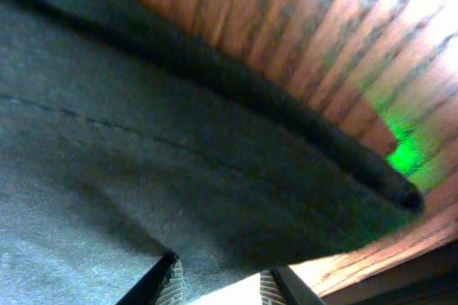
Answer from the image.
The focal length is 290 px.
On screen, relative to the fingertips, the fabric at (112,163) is higher.
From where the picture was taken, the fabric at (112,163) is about 6.1 cm away.
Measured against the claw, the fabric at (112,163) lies left.
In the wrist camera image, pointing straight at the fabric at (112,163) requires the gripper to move up.
